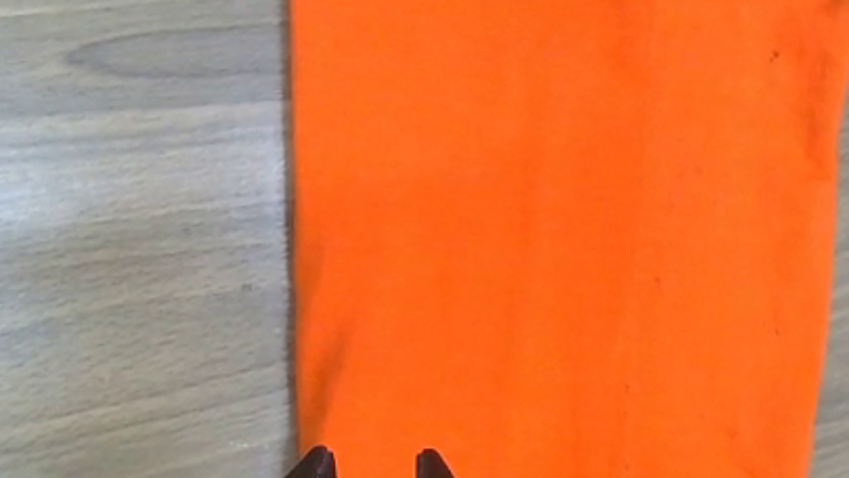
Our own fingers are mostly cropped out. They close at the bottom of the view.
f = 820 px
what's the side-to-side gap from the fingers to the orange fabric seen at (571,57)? right: 6.0 centimeters
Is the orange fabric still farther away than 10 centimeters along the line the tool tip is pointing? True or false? true
